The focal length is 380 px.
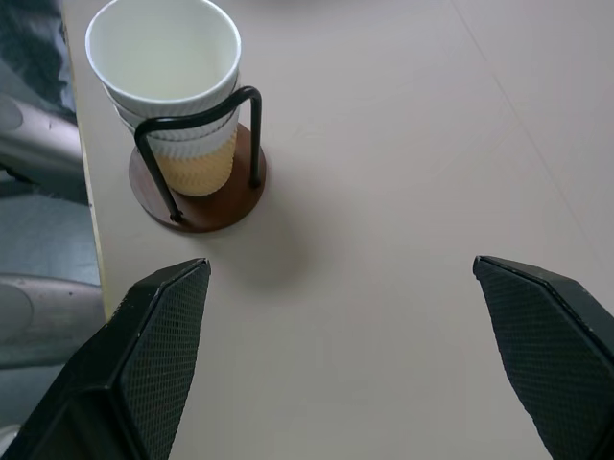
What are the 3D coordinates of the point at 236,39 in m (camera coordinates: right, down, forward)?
(-0.035, -0.105, 0.206)

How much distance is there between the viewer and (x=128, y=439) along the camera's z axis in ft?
0.198

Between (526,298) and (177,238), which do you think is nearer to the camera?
(526,298)

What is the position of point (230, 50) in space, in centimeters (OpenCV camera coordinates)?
(-4.0, -10.4, 21.5)

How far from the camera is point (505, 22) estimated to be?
0.426m

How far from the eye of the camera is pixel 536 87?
1.304ft

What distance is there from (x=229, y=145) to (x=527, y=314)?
0.215 metres

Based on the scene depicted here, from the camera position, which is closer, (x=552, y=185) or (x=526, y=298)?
(x=526, y=298)

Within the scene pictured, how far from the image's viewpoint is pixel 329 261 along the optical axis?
0.974 ft

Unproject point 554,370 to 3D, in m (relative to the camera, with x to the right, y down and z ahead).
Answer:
(0.048, 0.026, 0.071)

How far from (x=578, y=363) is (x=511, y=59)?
440 millimetres

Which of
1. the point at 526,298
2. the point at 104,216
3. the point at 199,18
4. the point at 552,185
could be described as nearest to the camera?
the point at 526,298

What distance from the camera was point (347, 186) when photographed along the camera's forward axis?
12.72 inches

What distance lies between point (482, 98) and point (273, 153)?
0.226 meters

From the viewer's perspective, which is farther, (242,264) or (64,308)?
(64,308)

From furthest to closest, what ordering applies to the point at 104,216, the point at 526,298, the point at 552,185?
the point at 552,185 > the point at 104,216 > the point at 526,298

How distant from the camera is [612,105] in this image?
1.324 ft

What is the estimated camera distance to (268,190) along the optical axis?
31.2cm

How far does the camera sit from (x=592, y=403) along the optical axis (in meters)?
0.062

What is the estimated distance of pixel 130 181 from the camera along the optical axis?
0.979ft

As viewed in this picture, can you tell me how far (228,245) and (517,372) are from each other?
0.764 ft

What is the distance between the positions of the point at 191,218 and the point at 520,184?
297 millimetres

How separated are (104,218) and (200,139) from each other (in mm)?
119
